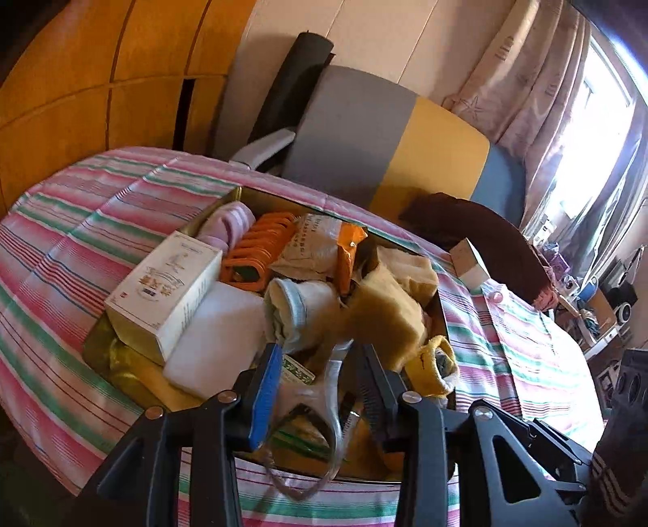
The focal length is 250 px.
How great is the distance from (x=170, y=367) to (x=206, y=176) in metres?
0.359

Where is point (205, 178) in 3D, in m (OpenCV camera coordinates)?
(-0.199, -0.181, 0.375)

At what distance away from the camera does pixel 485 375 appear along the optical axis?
0.266 m

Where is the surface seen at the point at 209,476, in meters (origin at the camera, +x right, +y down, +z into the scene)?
(-0.026, 0.047, 0.042)

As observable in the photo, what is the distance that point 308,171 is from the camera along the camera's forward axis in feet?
2.965

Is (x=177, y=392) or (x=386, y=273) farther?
(x=386, y=273)

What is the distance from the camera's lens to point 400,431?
2.63 inches

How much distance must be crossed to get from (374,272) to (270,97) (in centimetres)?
101.0

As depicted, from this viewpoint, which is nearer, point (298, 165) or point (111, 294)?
point (111, 294)

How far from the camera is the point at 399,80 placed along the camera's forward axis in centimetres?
82.3

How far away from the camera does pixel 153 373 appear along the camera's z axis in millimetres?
148

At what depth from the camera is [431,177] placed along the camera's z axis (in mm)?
847

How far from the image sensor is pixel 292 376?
0.166 metres

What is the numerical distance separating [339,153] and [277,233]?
0.748 metres

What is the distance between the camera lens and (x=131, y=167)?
33.7 cm

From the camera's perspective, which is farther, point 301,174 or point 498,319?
point 301,174

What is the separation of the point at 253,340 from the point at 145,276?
9.5 centimetres

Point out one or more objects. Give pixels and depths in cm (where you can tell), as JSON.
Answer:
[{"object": "gold tray", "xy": [97, 345]}, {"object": "snack bag", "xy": [320, 247], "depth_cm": 22.5}, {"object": "orange rack", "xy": [259, 251], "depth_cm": 22.9}, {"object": "clear plastic bottle", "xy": [320, 410]}, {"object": "white box", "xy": [166, 292], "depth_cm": 14.5}]
